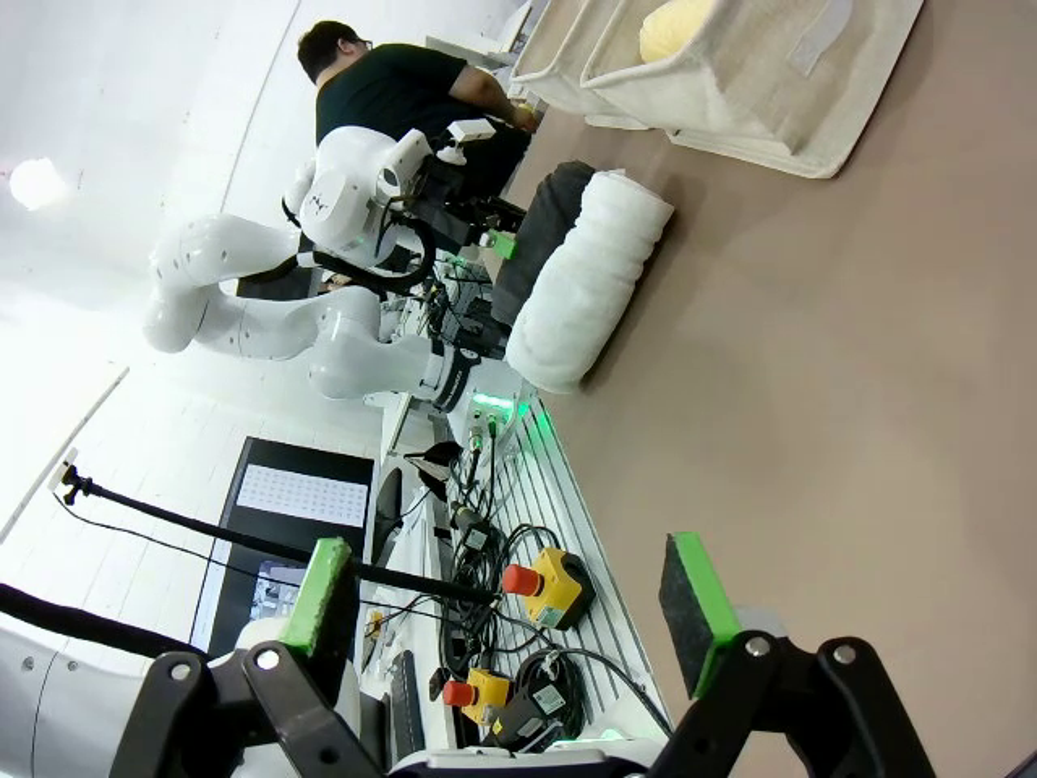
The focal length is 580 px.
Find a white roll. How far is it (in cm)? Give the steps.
Pixel: (571, 315)
Edges: (534, 383), (639, 185)
Span in pixels = sqrt((639 - 534)**2 + (383 - 185)**2) = 224 px
True span ~ 20.6 cm
Depth = focal length * true span / span in pixels = 580 * 20.6 / 224 = 53.3 cm
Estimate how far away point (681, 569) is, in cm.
13.5
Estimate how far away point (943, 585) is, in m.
0.197
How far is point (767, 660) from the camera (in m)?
0.097
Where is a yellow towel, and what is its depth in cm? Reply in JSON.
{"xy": [671, 25], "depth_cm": 42.8}
